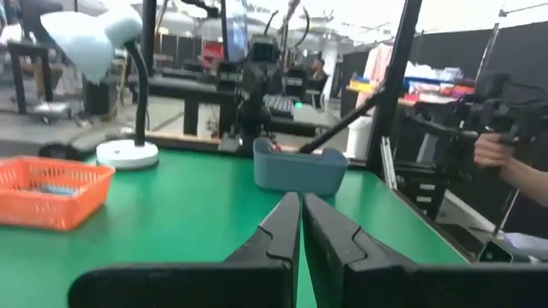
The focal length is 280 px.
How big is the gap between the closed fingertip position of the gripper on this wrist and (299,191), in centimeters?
48.0

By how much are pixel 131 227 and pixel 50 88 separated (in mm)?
4458

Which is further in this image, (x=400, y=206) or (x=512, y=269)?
(x=400, y=206)

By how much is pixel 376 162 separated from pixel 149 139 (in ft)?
2.109

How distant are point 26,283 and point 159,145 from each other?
1.612 feet

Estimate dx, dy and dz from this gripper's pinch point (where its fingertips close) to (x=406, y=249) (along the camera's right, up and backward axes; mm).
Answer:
(197, -129, -329)

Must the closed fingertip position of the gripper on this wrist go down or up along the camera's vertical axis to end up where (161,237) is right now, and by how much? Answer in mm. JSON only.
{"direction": "down", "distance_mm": 94}

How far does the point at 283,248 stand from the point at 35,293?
34.3cm

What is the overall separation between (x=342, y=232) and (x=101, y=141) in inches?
30.42

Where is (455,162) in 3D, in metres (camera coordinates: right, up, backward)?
(0.534, -0.017, -0.819)

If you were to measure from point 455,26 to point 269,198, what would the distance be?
3.410 metres

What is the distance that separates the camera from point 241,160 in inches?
28.97

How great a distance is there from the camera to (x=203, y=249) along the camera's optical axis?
1.223ft

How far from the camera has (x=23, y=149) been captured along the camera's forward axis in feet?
9.015

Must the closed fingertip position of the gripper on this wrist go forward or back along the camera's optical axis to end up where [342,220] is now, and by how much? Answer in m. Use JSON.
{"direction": "back", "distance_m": 0.030}

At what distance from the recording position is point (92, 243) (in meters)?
0.354

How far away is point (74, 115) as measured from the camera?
3.948 meters

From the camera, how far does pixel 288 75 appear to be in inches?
23.61

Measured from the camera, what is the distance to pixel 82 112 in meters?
3.856

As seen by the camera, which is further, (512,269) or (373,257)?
(373,257)

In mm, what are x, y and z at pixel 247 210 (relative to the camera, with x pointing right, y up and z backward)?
(-52, -95, -486)

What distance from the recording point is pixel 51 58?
11.685 feet

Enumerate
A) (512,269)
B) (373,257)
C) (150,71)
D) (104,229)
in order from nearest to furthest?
1. (512,269)
2. (373,257)
3. (104,229)
4. (150,71)

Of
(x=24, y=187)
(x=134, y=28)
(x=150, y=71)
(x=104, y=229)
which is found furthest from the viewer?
(x=150, y=71)

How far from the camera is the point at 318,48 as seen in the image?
3528mm

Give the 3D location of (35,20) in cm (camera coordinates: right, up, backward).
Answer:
(-279.9, 158.6, -319.3)

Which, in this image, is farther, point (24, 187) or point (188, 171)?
point (188, 171)
